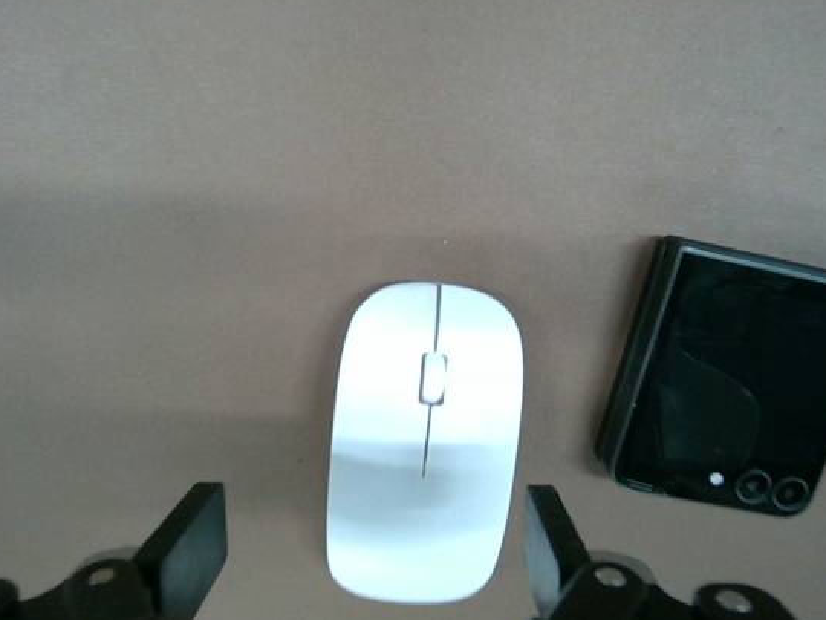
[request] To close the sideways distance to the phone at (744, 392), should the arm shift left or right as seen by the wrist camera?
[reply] right
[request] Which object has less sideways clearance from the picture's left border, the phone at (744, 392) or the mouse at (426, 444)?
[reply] the mouse
